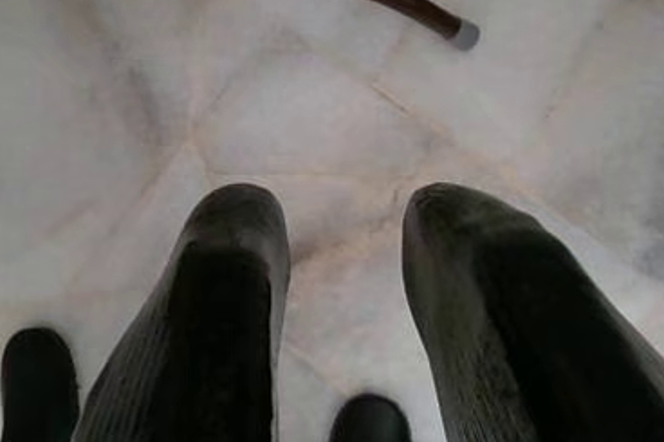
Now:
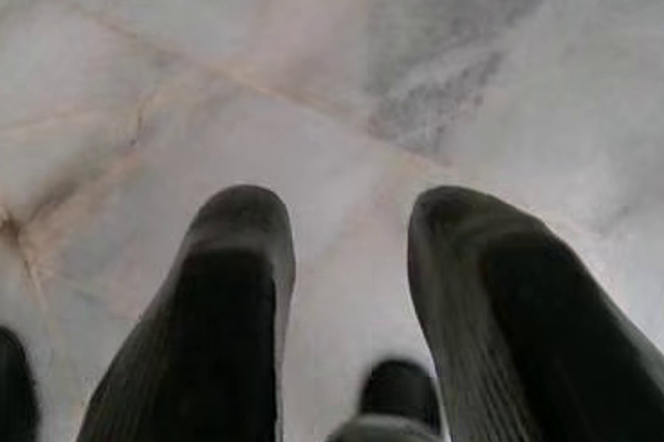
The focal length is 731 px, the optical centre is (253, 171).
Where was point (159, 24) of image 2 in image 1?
[432, 103]
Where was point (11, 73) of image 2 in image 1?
[267, 117]
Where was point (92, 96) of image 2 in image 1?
[348, 161]
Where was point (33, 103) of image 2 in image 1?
[284, 154]
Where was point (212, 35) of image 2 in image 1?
[486, 127]
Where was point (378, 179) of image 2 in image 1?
[640, 320]
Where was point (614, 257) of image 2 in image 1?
out of view
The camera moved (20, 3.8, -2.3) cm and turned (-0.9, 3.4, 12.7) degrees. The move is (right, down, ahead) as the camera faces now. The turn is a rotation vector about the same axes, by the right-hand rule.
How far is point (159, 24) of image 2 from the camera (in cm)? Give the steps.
In image 1: (432, 103)
Lens distortion: small
With the camera's turn undone = (432, 103) rotated by (0.9, -3.4, -12.7) degrees = (367, 60)
Disparity in x = 367 − 159 = 208 px
Pixels from centre = 367 − 253 = 114 px
Depth = (focal length × move right − pixels from centre × move ahead) ÷ disparity = (731 × 20 − 114 × (-2.3)) ÷ 208 = (14620 − (-262.2)) ÷ 208 = 14882.2 ÷ 208 = 71.5 cm
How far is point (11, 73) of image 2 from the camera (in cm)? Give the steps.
In image 1: (267, 117)
Lens distortion: small
With the camera's turn undone = (267, 117) rotated by (0.9, -3.4, -12.7) degrees = (210, 108)
Disparity in x = 210 − 11 = 199 px
Pixels from centre = 210 − 253 = -43 px
Depth = (focal length × move right − pixels from centre × move ahead) ÷ disparity = (731 × 20 − (-43) × (-2.3)) ÷ 199 = (14620 − 98.9) ÷ 199 = 14521.1 ÷ 199 = 73.0 cm
